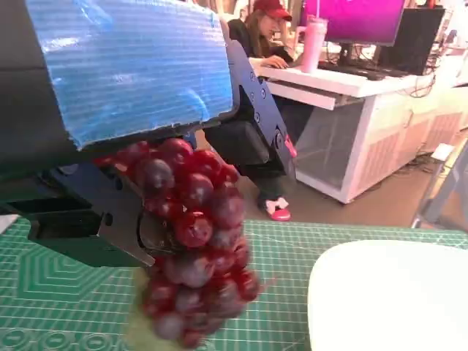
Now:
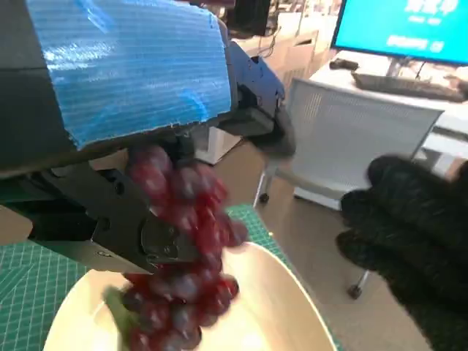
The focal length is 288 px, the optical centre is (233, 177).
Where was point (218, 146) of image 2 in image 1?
[353, 185]
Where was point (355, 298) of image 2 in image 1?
out of view
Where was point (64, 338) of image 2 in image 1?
[318, 308]
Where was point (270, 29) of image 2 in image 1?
[430, 67]
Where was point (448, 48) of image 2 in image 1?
out of view
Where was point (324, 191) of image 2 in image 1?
out of view
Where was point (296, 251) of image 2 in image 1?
hidden
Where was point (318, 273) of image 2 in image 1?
out of view
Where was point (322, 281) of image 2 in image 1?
out of view
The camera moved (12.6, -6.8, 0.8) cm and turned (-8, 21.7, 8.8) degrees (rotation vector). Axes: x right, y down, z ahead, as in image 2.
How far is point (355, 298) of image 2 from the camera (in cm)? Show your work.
Match in image 1: out of view, so can't triangulate
Depth ≈ 128.9 cm
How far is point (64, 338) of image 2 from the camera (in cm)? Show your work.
Match in image 1: (318, 308)
Lens distortion: small
With the camera's turn undone = (318, 308) rotated by (8, -21.7, -8.8) degrees = (220, 252)
Parallax in x = 220 - 64 = 156 px
Pixels from centre = 220 - 233 = -13 px
Depth = (focal length * move right - pixels from centre * move ahead) / parallax = (288 * 12.6 - (-13) * 0.8) / 156 = (3628.8 - (-10.4)) / 156 = 3639.2 / 156 = 23.3 cm
